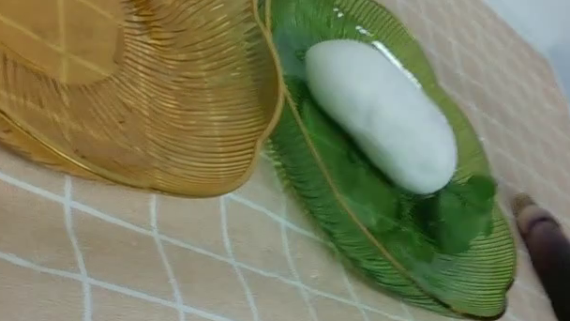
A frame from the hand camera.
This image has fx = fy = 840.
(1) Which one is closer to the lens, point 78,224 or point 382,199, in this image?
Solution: point 78,224
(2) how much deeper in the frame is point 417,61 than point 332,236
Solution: about 6.8 inches
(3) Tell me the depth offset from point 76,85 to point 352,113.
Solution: about 6.6 inches
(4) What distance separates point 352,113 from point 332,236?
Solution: about 4.4 inches
